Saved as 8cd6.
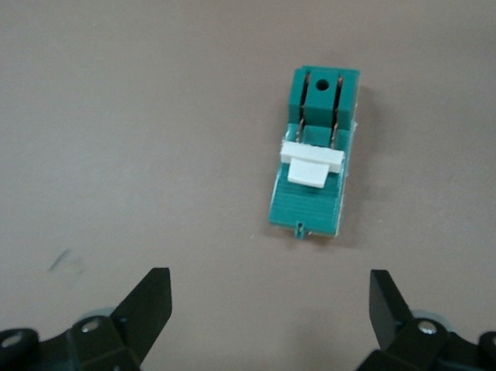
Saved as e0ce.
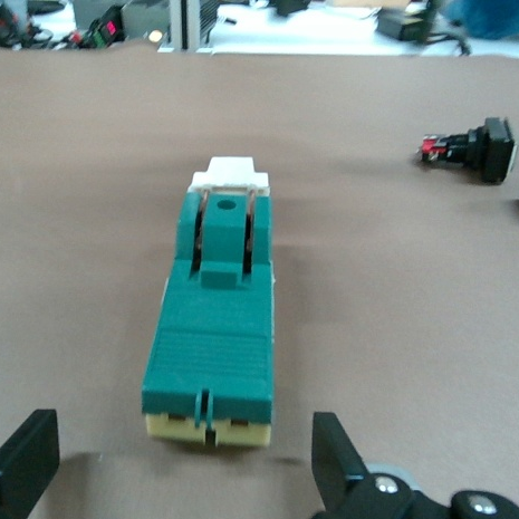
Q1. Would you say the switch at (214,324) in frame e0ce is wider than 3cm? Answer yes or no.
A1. yes

